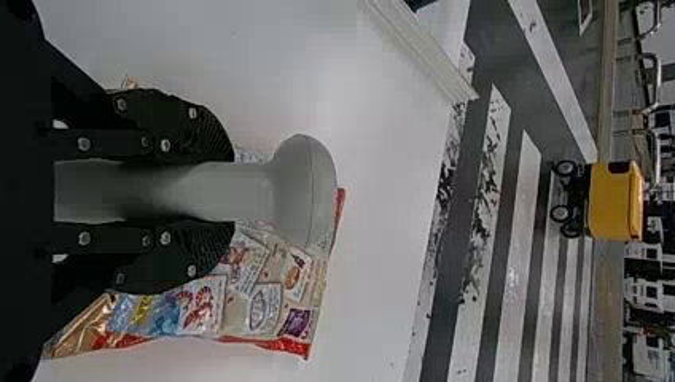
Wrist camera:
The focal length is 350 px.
### Need depth of the surface at (484, 101) from the camera. Reply in plain English.
Around 8.2 feet.

### What's the distance to the surface at (548, 107) from the camera position? Reply in plain English.
I'd say 11.9 feet.

### farther from camera: the surface at (341, 26) or the surface at (503, 42)? Reply in plain English.
I think the surface at (503, 42).

### depth from camera for the surface at (308, 312)
Reply in plain English.
Around 1.0 feet.

### Distance of the surface at (532, 193) from camera < 14 feet?
Yes.

### Can you tell how far the surface at (621, 86) is from the camera? Reply in plain English.
The camera is 20.2 feet from the surface at (621, 86).

